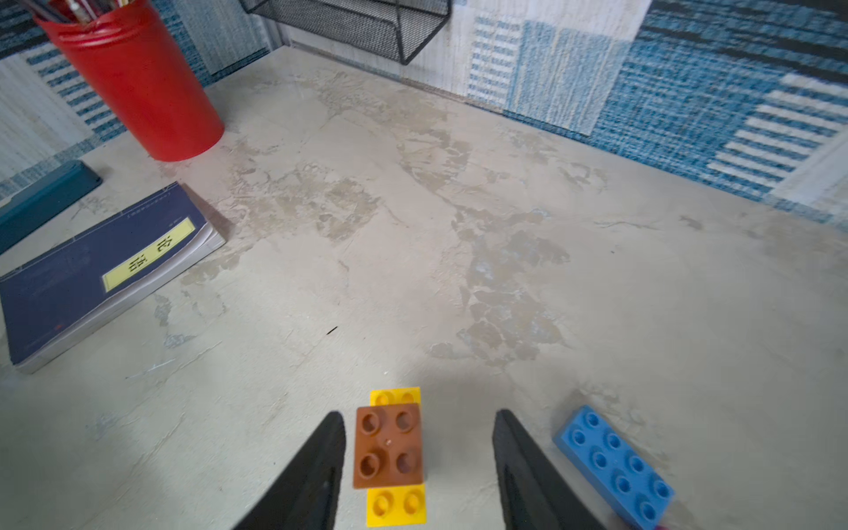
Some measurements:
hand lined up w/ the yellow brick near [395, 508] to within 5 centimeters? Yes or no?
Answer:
no
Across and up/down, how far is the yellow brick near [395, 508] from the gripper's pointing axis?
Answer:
Shift 1.2 centimeters left and 8.2 centimeters down.
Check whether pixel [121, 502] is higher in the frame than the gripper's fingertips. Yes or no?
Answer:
No.
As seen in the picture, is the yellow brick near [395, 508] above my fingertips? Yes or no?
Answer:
No.
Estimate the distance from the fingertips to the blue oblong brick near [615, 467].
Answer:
Something like 18.2 centimeters.
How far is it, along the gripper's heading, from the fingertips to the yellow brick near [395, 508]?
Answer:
I'd say 2.0 centimeters.
